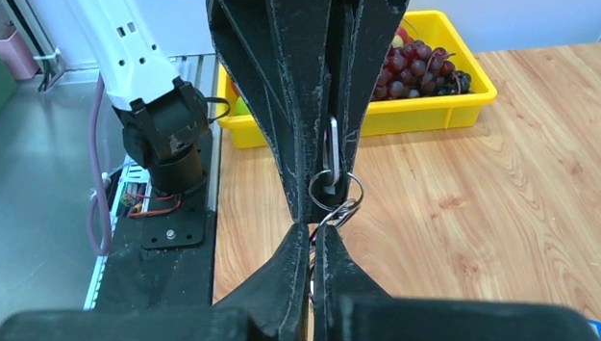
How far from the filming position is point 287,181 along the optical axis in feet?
0.480

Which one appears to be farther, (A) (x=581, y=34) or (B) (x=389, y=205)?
(A) (x=581, y=34)

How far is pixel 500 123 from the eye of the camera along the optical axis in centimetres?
59.0

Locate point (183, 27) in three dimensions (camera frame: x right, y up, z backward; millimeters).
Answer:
(-200, 243, -718)

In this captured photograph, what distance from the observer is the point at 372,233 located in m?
0.472

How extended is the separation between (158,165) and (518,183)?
0.438 metres

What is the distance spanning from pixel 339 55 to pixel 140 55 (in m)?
0.330

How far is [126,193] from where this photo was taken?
0.531 meters

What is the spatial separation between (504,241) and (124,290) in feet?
1.371

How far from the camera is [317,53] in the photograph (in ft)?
0.357

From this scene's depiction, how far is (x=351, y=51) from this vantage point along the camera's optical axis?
112 mm

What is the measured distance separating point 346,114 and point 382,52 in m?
0.020

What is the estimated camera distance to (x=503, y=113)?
606 mm

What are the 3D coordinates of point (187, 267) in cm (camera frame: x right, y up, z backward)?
(-12.4, -10.6, -45.1)

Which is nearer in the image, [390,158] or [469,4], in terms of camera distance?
[390,158]

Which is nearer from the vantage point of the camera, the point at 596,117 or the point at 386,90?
the point at 386,90

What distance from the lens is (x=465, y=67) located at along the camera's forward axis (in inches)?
23.82
